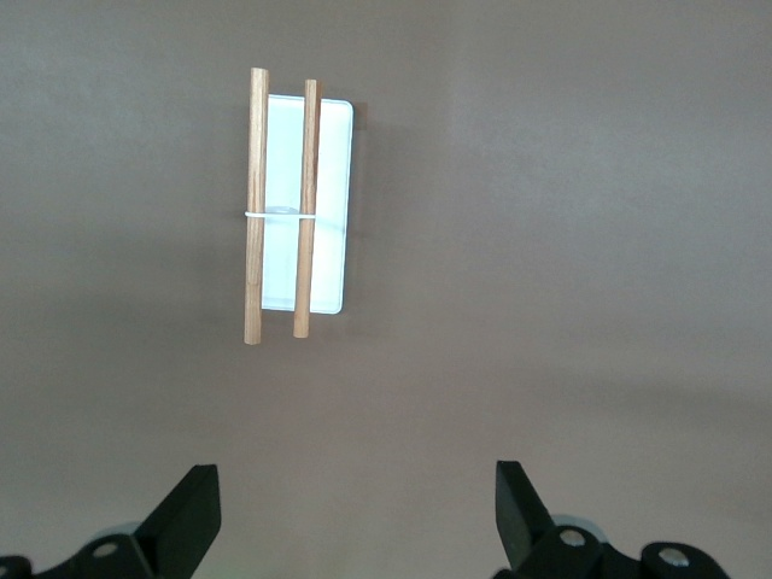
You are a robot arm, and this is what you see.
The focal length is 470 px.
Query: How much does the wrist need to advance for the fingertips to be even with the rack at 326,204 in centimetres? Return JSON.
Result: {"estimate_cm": 37.9}
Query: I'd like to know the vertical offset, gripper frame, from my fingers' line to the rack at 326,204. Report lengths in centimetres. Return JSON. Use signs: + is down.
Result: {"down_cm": -13.2}
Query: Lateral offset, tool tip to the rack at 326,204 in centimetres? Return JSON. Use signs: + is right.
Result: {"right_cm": -6.2}
